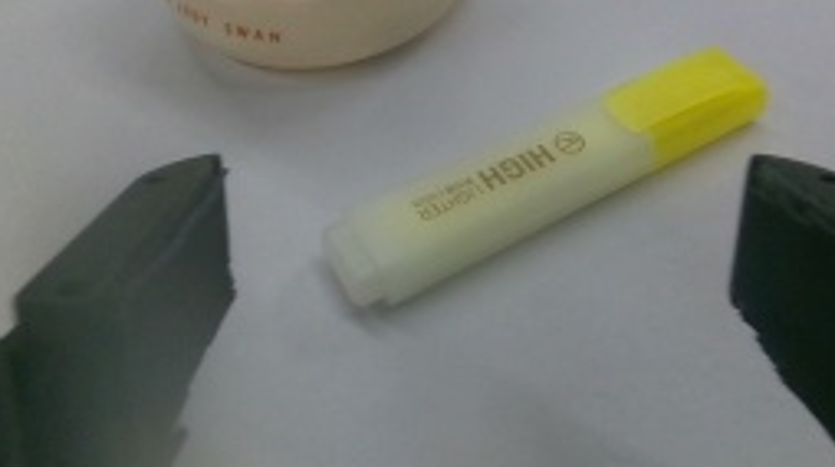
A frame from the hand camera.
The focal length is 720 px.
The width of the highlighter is 22 millimetres.
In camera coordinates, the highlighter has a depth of 159 millimetres.
